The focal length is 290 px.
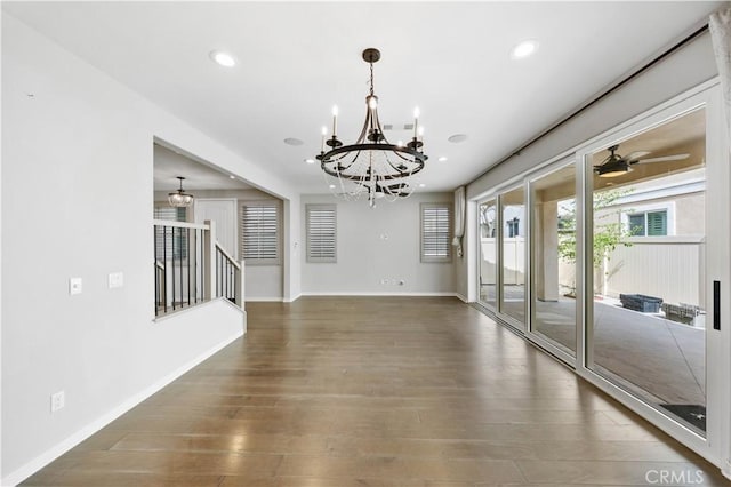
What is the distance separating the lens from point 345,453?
1.90 meters

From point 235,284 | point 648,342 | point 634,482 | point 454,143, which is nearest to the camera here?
point 634,482

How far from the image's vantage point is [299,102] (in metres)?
2.74

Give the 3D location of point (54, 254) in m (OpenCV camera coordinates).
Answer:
(-2.04, 0.07, 1.88)

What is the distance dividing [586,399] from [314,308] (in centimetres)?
483

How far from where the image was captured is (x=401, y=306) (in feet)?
20.7

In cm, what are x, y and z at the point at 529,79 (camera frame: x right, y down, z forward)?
(136, -136, 238)

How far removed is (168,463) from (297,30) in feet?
9.42

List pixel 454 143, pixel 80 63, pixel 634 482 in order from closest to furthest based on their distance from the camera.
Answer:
1. pixel 634 482
2. pixel 80 63
3. pixel 454 143

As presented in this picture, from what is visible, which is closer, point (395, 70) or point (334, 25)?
point (334, 25)

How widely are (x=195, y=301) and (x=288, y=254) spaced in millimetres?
3396

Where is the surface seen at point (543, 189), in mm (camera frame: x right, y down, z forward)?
(2546, -778, 4109)

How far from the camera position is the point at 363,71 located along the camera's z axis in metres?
2.24

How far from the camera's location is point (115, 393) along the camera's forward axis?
231cm

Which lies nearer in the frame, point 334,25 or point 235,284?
point 334,25

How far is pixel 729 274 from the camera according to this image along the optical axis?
170 centimetres

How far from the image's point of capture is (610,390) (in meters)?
2.58

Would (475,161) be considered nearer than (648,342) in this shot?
No

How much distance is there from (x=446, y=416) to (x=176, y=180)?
21.5ft

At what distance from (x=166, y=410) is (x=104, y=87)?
2661 mm

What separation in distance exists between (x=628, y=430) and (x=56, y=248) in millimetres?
4188

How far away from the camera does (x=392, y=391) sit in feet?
8.82

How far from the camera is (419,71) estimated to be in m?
2.26
